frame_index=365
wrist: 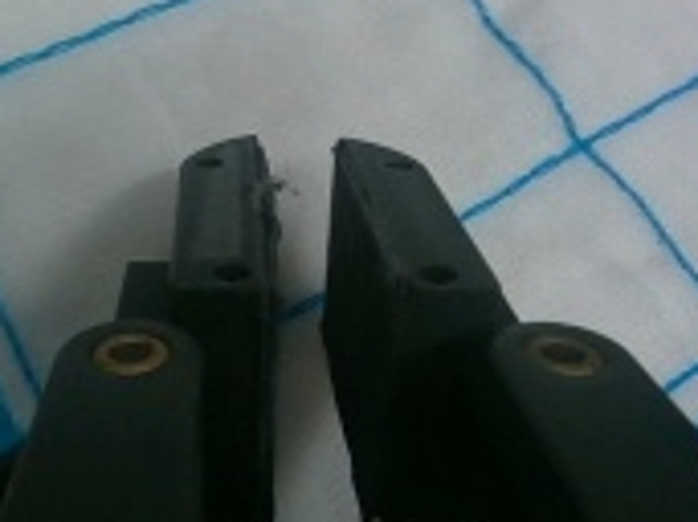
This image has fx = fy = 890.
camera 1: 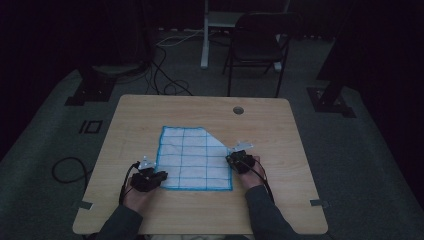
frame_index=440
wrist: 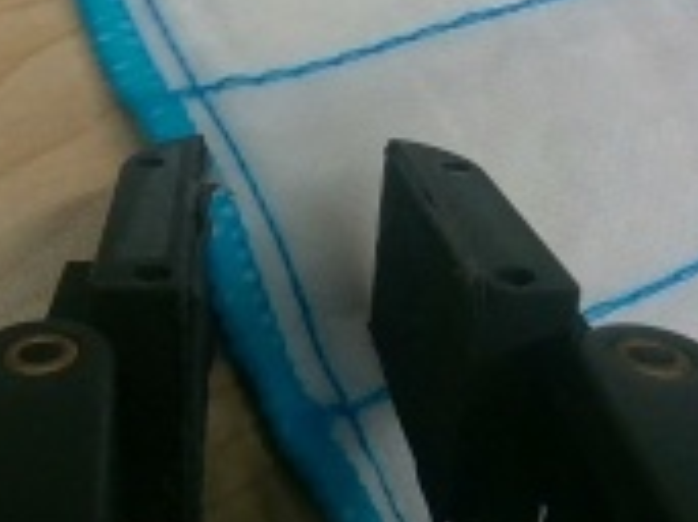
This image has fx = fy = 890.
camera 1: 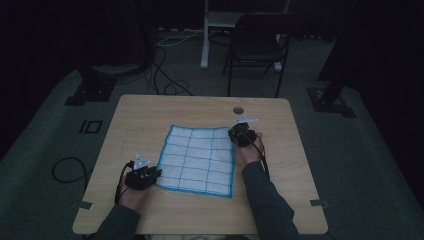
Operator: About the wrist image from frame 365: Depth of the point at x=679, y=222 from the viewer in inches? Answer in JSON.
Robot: {"value_in": 5.5}
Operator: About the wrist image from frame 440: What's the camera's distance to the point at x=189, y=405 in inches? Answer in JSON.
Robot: {"value_in": 3.0}
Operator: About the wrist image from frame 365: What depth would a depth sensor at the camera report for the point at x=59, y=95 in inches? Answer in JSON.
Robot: {"value_in": 4.5}
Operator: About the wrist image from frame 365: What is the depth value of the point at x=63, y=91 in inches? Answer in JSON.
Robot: {"value_in": 4.5}
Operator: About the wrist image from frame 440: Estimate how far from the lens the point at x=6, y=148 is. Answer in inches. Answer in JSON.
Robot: {"value_in": 4.4}
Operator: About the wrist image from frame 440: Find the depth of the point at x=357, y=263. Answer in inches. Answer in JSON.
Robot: {"value_in": 4.4}
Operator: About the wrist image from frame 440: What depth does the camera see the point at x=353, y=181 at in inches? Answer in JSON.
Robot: {"value_in": 4.8}
